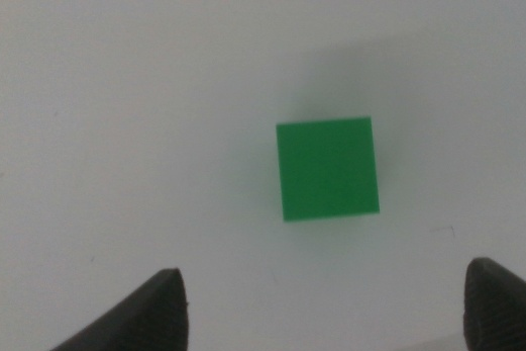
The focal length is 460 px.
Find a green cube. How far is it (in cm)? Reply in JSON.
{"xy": [327, 160], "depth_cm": 22.3}
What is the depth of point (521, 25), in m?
0.296
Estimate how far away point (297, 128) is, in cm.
22.3
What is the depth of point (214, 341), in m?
0.269
